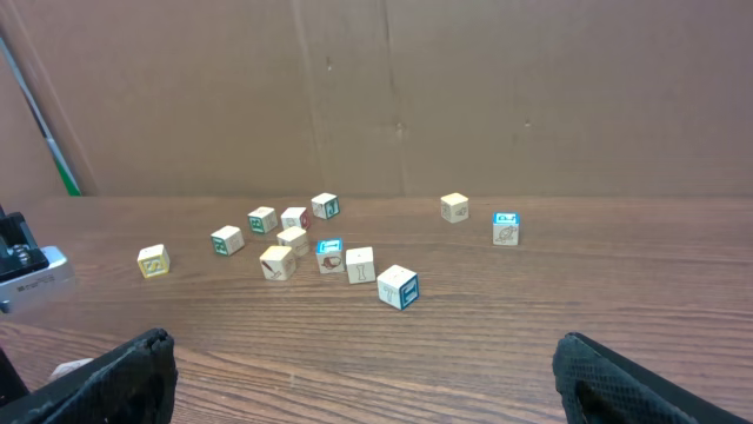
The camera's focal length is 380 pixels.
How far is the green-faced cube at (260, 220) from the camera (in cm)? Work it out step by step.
Real span ≈ 4.3 cm
Edge pixels: (249, 224), (276, 215)
Span in pixels = sqrt((276 - 249)^2 + (224 - 215)^2) = 28 px
Depth = focal length * real span / span in pixels = 380 * 4.3 / 28 = 58.4 cm
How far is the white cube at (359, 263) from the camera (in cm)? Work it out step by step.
Real span ≈ 3.8 cm
Edge pixels: (358, 249), (362, 282)
Span in pixels = sqrt((362 - 358)^2 + (282 - 249)^2) = 33 px
Depth = focal length * real span / span in pixels = 380 * 3.8 / 33 = 43.8 cm
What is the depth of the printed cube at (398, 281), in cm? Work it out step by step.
Real span ≈ 4.4 cm
Edge pixels: (398, 265), (398, 307)
Span in pixels = 307 - 265 = 42 px
Depth = focal length * real span / span in pixels = 380 * 4.4 / 42 = 39.8 cm
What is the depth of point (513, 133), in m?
0.561
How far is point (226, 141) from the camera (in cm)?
72.7
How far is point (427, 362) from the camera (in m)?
0.325
